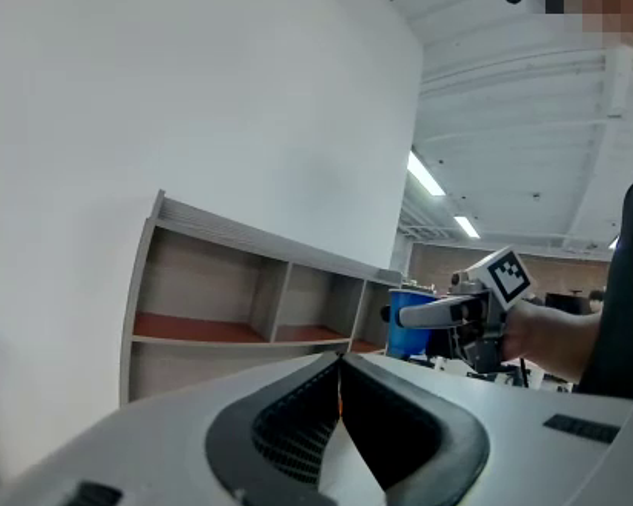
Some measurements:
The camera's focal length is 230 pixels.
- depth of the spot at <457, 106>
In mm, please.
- It's about 1649 mm away.
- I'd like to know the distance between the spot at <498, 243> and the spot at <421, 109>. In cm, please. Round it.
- Around 398 cm.
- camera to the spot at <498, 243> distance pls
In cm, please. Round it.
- Around 421 cm.
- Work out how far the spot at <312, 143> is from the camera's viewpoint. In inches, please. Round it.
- 29 in.
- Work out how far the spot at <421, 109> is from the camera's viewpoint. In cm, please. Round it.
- Roughly 186 cm.
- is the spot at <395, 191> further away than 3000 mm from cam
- No
